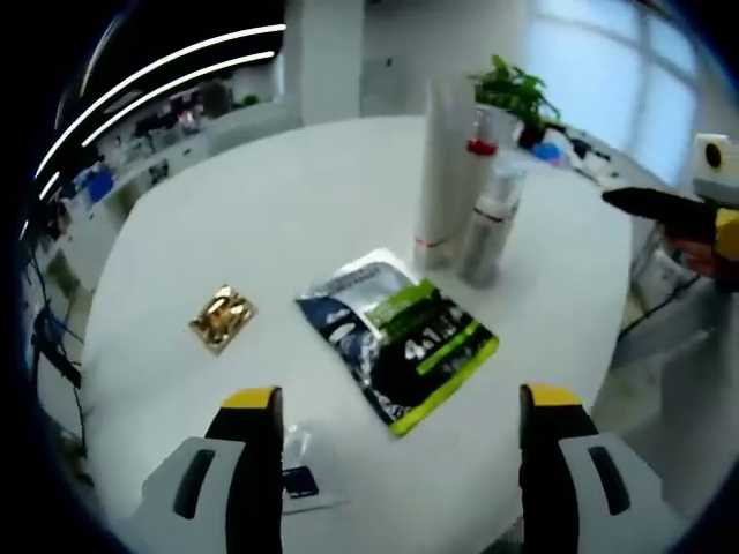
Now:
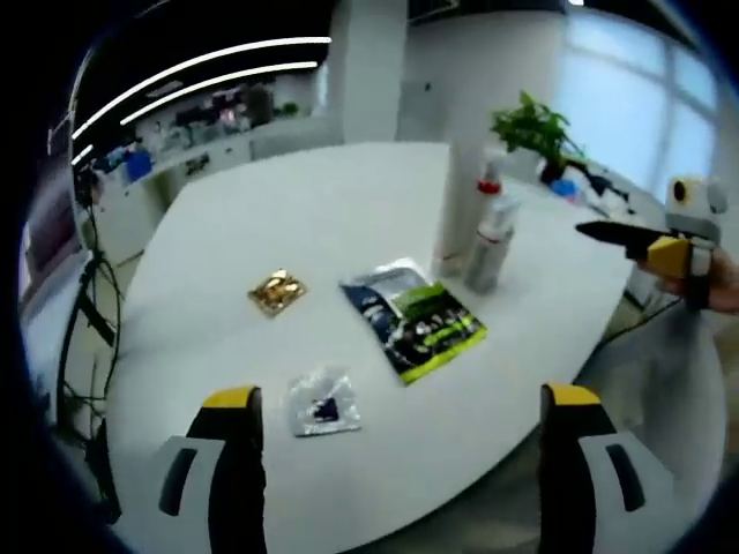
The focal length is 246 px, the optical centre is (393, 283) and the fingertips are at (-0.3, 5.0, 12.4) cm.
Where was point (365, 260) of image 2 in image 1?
[328, 261]
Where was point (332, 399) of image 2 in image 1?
[305, 468]
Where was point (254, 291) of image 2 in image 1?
[196, 320]
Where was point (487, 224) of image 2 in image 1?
[488, 197]
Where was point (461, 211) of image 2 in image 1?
[449, 182]
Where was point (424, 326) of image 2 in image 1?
[414, 346]
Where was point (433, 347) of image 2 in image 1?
[431, 377]
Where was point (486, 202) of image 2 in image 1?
[482, 168]
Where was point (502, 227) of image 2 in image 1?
[509, 201]
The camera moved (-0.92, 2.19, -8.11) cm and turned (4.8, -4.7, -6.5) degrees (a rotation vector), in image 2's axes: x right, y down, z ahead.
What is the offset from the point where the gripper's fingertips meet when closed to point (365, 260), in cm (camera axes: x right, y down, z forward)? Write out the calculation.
Match in image 1: (328, 261)
Lens distortion: too large to triangulate
Depth by eye ≈ 35.0 cm
Right of the camera = (x - centre x) · depth / focal length = (365 - 393) · 35.0 / 246 = -4.0 cm
Down from the camera = (y - centre y) · depth / focal length = (260 - 283) · 35.0 / 246 = -3.3 cm
From the fingertips = (right, down, depth) - fingertips = (-4.0, -3.3, 35.0) - (-0.3, 5.0, 12.4) = (-3.7, -8.3, 22.6) cm
Would the fingertips close on that exact spot? no
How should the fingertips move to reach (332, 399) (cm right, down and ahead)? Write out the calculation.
Match in image 1: (305, 468)
Lens distortion: too large to triangulate
Depth by eye ≈ 19.8 cm
Right of the camera ≈ -5.4 cm
Down from the camera ≈ 10.4 cm
From the fingertips = (right, down, depth) - fingertips = (-5.4, 10.4, 19.8) - (-0.3, 5.0, 12.4) = (-5.1, 5.4, 7.4) cm
Would the fingertips close on that exact spot? no
